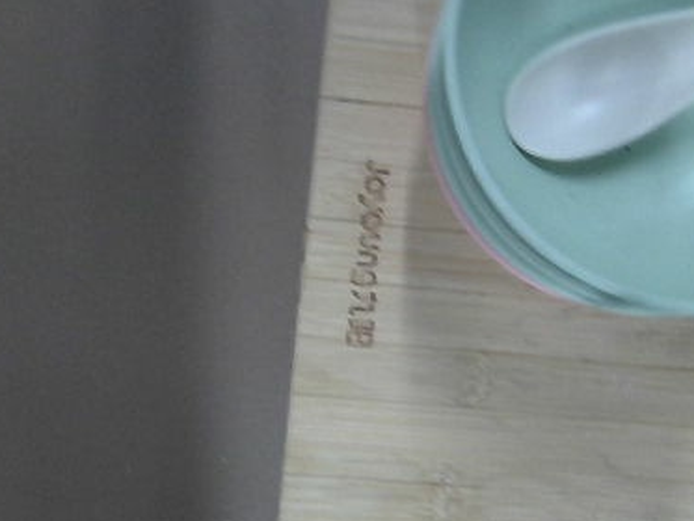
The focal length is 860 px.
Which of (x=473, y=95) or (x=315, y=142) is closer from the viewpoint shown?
(x=473, y=95)

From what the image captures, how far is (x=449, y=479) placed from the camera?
1.073 ft

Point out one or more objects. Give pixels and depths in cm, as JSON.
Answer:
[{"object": "green bowl", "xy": [693, 201], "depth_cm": 26.1}, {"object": "white spoon", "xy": [672, 64], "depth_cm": 25.2}, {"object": "wooden board", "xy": [542, 404], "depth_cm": 32.7}]

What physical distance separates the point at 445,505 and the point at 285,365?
83mm

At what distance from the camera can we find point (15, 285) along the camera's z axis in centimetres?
34.0

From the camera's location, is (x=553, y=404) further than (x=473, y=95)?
Yes

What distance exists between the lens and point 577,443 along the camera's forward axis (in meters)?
0.327

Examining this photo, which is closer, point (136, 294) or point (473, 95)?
point (473, 95)

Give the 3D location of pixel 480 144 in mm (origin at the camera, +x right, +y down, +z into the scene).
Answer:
(39, -33, 247)

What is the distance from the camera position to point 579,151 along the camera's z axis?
25.5 cm

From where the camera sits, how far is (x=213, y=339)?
0.341 meters

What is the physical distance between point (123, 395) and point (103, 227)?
6.6 cm

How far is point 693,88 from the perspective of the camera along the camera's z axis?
248 millimetres

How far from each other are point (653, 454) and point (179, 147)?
0.722ft

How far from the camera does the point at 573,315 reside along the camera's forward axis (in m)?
0.326

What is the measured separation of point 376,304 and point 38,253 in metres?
0.132

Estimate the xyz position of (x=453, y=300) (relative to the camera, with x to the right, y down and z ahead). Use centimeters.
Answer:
(4.0, 1.5, 32.5)

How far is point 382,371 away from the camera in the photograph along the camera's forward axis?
1.068 feet
